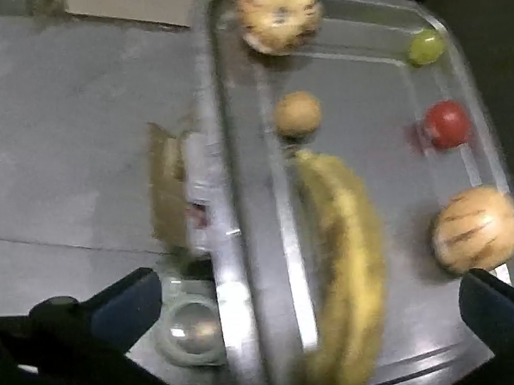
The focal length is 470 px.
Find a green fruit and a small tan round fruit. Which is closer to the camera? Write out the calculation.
Green fruit: pixel (426, 47), depth ≈ 33.1 cm
Small tan round fruit: pixel (297, 113), depth ≈ 25.7 cm
Depths: 25.7 < 33.1
Closer: small tan round fruit
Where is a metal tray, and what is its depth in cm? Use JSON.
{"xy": [374, 99], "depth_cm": 31.8}
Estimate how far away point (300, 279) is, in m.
0.243
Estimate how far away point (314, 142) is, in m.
0.285
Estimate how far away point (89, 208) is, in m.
0.926
